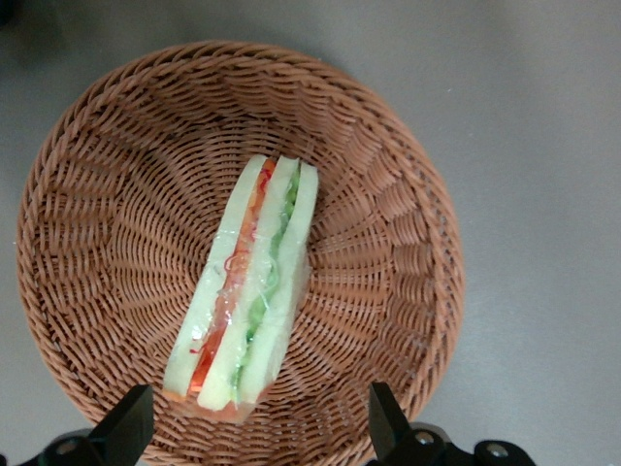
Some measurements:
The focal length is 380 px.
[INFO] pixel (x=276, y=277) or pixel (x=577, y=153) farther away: pixel (x=577, y=153)
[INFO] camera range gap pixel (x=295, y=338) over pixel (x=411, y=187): 6 cm
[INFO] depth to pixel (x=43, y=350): 26 cm
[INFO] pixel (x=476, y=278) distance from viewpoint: 27 cm
